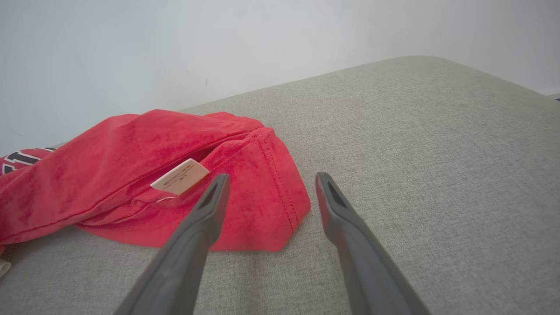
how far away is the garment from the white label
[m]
0.074

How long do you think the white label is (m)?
0.032

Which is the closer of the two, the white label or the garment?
white label

